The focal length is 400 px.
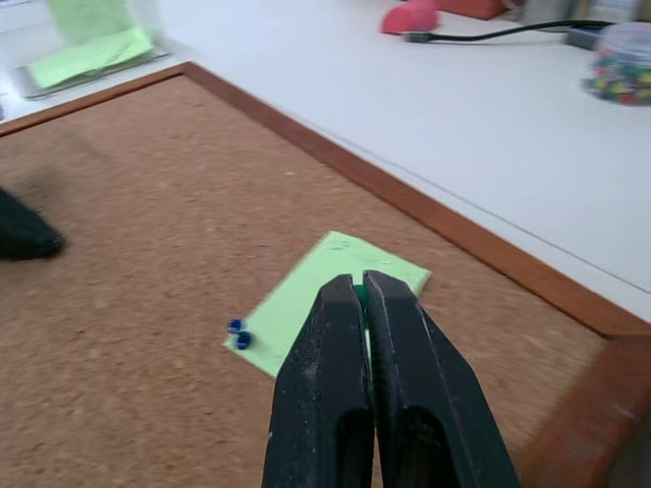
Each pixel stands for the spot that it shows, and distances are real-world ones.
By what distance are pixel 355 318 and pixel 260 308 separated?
3.89 inches

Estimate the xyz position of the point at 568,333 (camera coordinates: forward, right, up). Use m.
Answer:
(0.152, 0.095, -0.035)

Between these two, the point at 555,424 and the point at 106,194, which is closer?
the point at 555,424

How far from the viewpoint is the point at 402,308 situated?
7.7 cm

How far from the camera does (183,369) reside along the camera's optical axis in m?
0.150

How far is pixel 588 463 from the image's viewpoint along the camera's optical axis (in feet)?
0.392

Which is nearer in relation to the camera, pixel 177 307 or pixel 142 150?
pixel 177 307

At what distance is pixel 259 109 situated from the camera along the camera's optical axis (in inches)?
11.36

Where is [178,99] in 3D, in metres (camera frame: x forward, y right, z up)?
(0.314, -0.113, 0.114)

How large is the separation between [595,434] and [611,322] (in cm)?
4.8

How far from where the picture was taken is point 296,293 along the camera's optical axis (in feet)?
0.566

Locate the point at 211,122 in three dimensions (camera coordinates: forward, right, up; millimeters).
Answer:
(283, -78, 86)

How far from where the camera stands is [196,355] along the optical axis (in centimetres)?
15.4

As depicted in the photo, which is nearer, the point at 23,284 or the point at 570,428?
the point at 570,428

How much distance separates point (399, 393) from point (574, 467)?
0.321 ft

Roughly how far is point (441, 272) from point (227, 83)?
243mm

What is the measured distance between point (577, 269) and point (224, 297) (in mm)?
164

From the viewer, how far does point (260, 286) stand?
6.94 inches

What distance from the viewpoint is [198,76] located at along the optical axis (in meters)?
0.339

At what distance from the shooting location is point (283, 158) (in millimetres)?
245

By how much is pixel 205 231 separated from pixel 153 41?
34.3cm

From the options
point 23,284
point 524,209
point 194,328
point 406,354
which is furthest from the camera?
point 524,209

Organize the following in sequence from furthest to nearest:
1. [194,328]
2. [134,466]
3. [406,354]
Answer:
[194,328], [134,466], [406,354]
